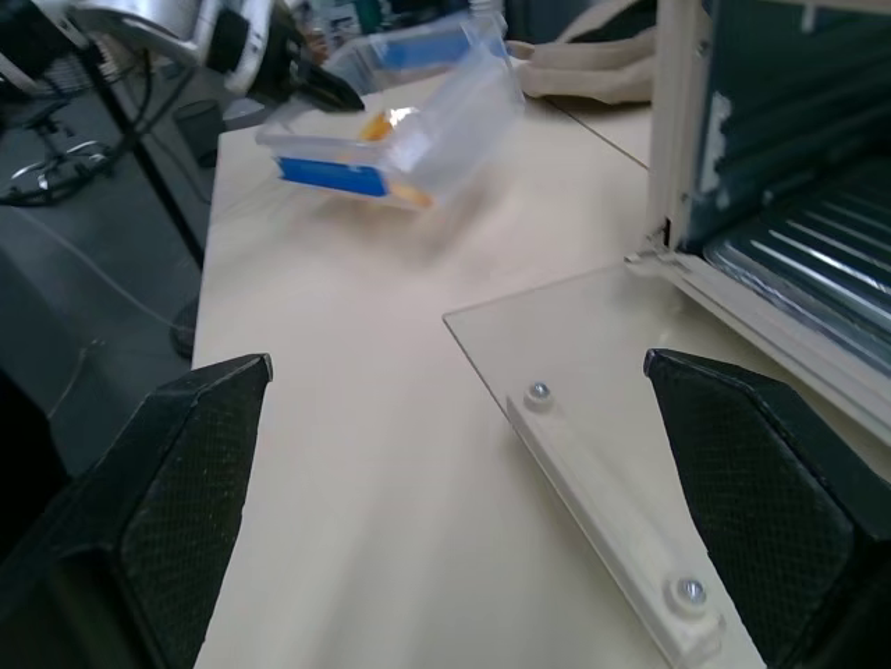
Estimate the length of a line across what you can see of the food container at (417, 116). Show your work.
Real span ≈ 20.1 cm
Edges: (273, 153), (520, 91)
Span in the image = √((520 − 273)² + (153 − 91)²) = 255 px
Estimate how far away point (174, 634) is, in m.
0.064
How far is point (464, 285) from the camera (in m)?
0.372
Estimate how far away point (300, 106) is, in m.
0.471
